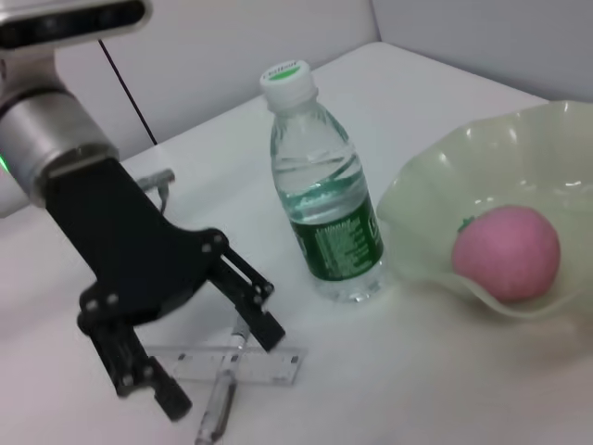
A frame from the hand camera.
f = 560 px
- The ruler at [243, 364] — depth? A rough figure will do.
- about 15 in
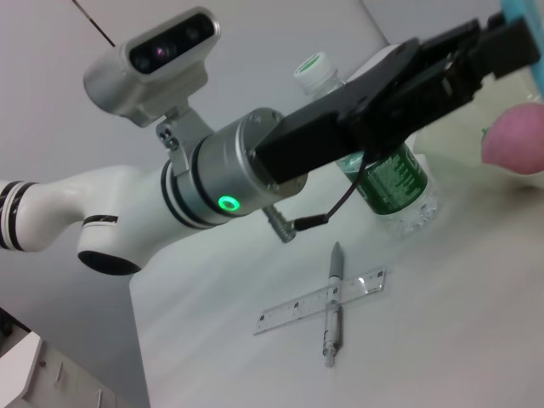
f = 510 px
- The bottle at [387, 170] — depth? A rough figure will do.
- about 17 in
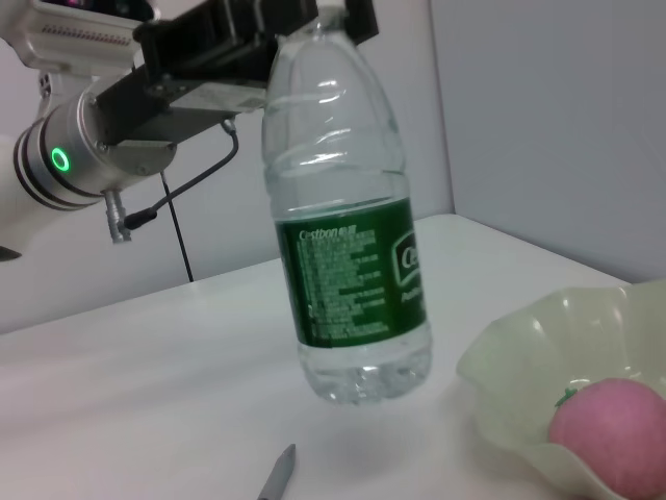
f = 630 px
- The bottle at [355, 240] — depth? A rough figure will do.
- about 10 in
